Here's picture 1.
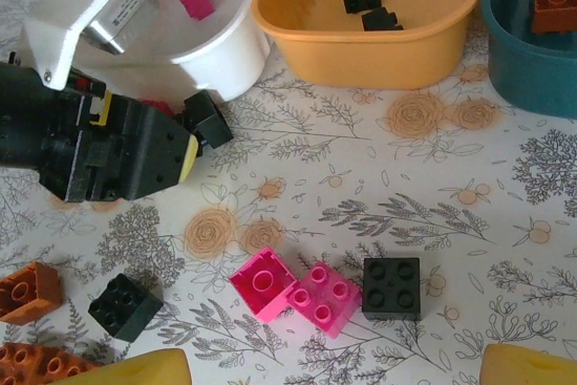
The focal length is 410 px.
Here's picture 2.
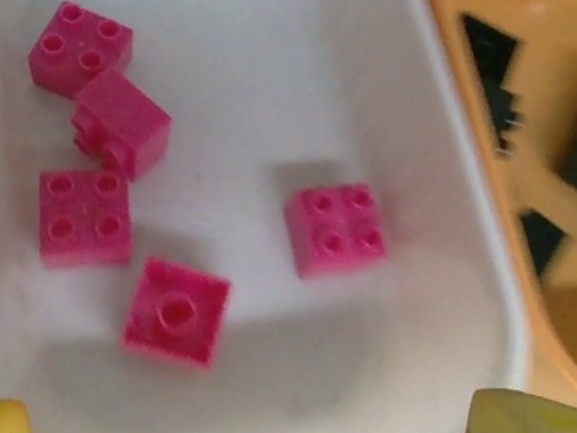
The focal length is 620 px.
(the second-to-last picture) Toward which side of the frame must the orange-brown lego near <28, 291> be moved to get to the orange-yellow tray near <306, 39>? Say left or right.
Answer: right
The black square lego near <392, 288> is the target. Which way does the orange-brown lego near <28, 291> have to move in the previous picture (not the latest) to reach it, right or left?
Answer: right
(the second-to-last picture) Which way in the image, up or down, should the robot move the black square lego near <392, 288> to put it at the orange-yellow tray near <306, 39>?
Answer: up
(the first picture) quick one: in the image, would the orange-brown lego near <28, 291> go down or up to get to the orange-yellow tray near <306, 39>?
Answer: up
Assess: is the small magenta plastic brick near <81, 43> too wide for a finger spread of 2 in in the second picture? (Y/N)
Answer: N
